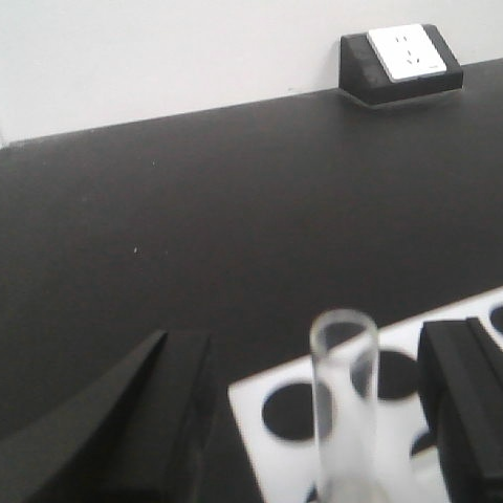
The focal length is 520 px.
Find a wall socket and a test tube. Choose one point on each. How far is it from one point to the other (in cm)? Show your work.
Wall socket: pixel (405, 49), depth ≈ 68.9 cm
Test tube: pixel (344, 334), depth ≈ 12.3 cm
Offset in the image plane ≈ 28.6 cm
Depth offset = 68.9 − 12.3 = 56.6 cm
Distance = √(offset in the image plane² + depth offset²) = √(28.6² + 56.6²) = 63.4 cm
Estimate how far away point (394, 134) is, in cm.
58.6
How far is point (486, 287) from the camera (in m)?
0.360
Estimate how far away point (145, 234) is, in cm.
42.3
